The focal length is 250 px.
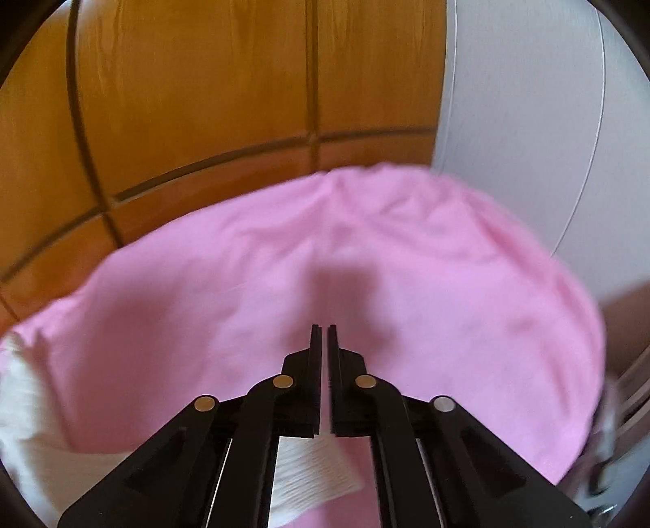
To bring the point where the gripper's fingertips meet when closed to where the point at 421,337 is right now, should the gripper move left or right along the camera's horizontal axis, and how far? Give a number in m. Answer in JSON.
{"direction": "right", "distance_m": 0.116}

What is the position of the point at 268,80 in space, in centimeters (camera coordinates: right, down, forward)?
(-8.7, -29.4, 30.0)

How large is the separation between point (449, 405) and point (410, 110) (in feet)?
1.96

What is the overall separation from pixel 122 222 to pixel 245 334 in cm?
29.6

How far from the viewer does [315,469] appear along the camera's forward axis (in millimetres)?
182

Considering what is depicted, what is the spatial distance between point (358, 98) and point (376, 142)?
12.2 cm

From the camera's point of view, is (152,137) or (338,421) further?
(152,137)

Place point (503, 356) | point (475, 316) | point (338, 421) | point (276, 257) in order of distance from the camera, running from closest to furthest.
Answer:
point (338, 421)
point (503, 356)
point (475, 316)
point (276, 257)

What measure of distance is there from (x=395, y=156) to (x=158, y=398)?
66.2 cm

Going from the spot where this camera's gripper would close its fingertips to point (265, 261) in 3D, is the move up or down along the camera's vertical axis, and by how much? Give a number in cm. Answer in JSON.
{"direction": "up", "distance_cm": 5.0}

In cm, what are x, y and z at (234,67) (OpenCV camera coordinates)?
(-13.1, -29.5, 25.7)

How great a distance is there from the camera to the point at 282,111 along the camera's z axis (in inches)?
13.94

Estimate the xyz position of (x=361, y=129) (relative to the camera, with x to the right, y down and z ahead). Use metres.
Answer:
(0.075, -0.290, 0.456)

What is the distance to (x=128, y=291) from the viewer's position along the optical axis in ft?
1.00

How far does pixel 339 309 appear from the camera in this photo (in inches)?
12.41

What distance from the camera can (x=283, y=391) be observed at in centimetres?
7.2

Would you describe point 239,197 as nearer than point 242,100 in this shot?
No

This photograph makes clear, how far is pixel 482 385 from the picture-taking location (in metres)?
0.23

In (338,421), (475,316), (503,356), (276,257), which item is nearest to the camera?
(338,421)

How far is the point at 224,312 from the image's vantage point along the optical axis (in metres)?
0.31

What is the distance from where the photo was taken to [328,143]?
447mm

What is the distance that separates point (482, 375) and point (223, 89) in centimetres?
51.8

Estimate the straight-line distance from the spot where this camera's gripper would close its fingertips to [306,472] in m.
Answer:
0.16

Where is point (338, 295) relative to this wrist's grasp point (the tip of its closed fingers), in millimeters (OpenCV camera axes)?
(17, -5, 200)

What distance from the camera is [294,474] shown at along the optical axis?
176 mm

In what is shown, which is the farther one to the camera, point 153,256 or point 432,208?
point 432,208

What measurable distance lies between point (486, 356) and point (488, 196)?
43.5cm
